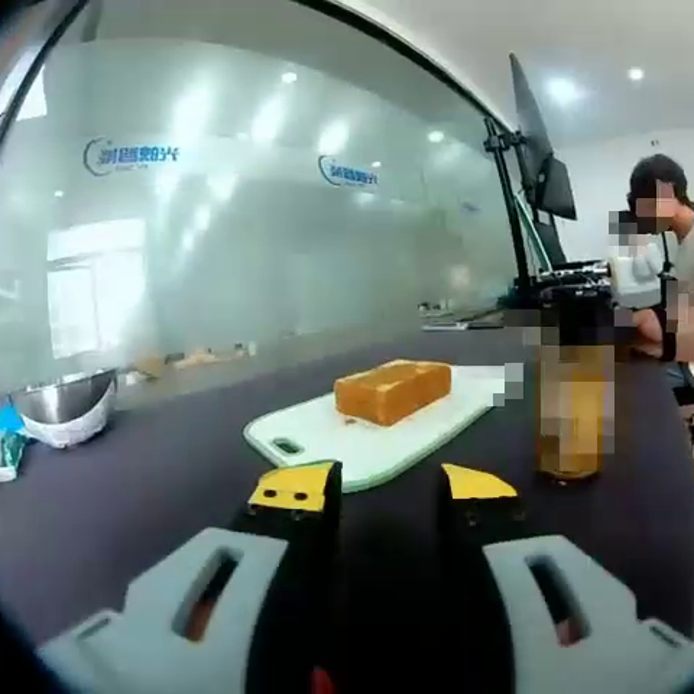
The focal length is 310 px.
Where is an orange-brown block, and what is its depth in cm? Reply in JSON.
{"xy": [392, 392], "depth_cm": 27.2}
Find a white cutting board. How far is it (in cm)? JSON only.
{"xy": [386, 441], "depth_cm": 23.6}
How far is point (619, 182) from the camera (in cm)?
225.8
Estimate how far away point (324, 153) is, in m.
0.811
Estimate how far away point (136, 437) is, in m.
0.288
